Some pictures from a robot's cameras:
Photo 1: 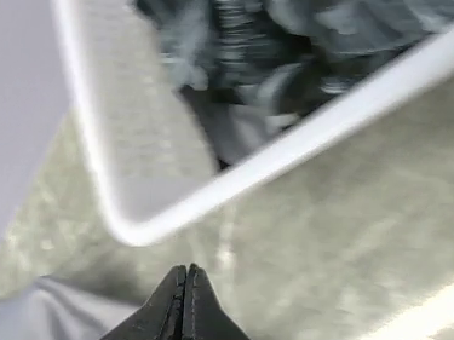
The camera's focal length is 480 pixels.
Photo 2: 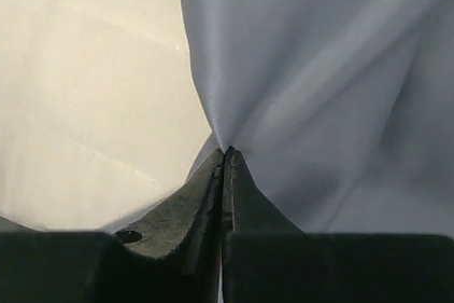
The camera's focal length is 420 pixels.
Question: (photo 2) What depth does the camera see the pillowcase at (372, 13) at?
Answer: It's roughly 19.1 centimetres from the lens.

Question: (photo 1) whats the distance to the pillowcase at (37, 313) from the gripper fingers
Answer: It's 39.8 centimetres.

